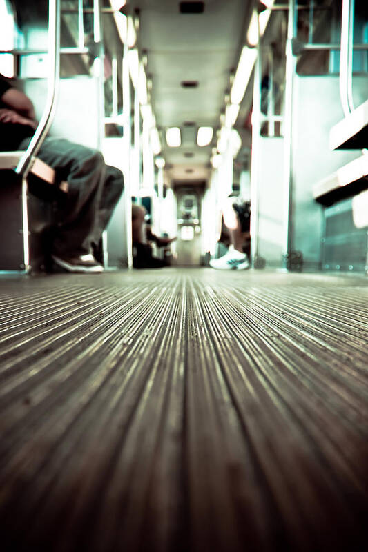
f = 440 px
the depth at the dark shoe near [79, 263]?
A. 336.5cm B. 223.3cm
B
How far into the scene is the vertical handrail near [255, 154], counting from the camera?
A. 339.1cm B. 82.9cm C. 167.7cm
A
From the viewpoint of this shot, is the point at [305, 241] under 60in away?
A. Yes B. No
B
